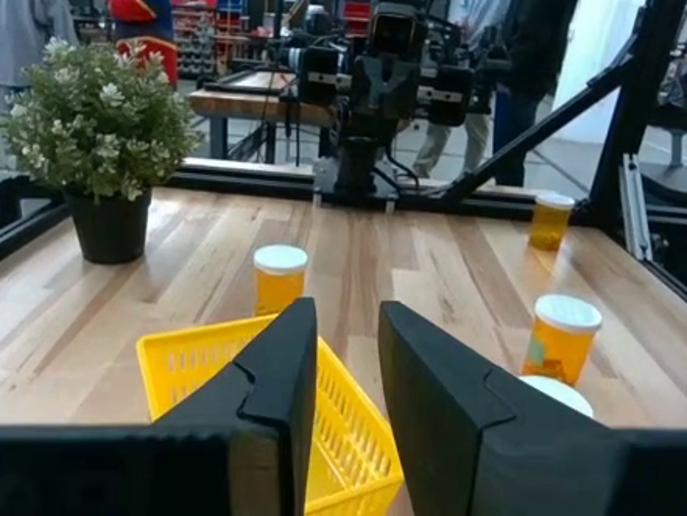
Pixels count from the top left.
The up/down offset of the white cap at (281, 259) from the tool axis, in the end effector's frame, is 10.2 cm down.
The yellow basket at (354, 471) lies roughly 20.2 cm from the fingertips.
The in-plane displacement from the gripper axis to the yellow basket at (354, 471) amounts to 1.6 cm to the right and 16.1 cm down.
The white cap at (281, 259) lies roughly 30.7 cm from the fingertips.
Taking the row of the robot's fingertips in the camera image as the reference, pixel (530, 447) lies below it.
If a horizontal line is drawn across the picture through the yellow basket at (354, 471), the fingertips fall above it.
